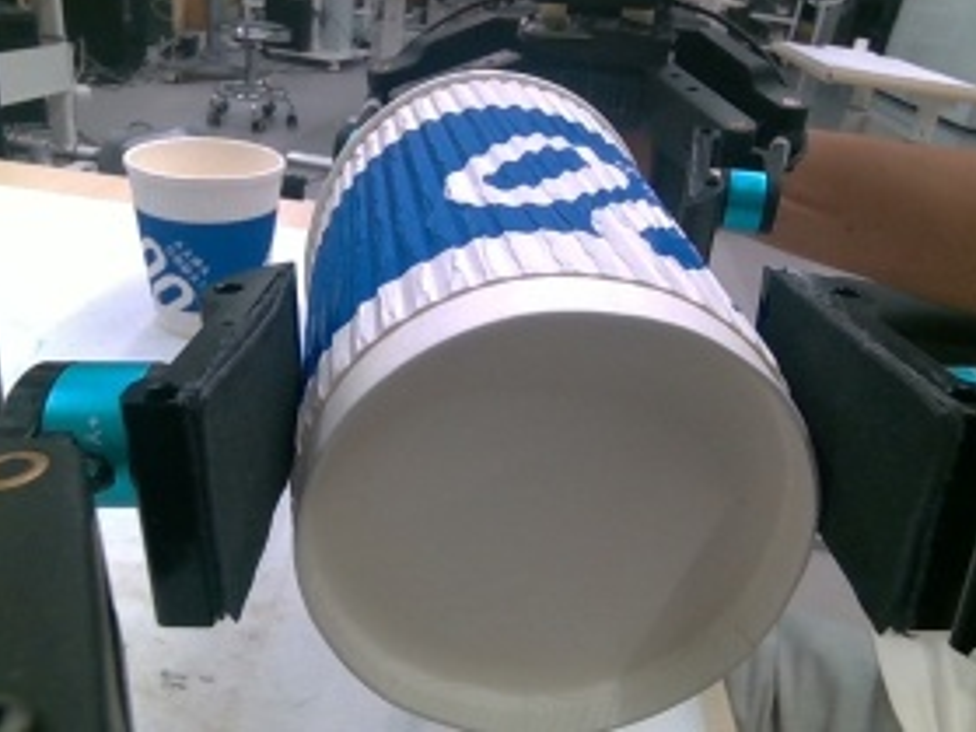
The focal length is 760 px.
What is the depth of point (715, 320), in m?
0.075
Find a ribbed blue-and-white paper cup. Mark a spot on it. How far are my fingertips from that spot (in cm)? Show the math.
Where the fingertips would meet: pixel (523, 361), depth ≈ 11.4 cm
Ribbed blue-and-white paper cup: pixel (554, 478), depth ≈ 7.6 cm
Forward = object depth - fingertip depth = 7.6 - 11.4 = -3.8 cm
Right of the fingertips ≈ 0.0 cm
Down from the fingertips ≈ 0.9 cm
Total distance = √(forward² + right² + down²) = √((-3.8)² + 0.0² + 0.9²) = 3.9 cm
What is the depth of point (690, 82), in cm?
21.6
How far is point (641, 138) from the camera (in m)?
0.226
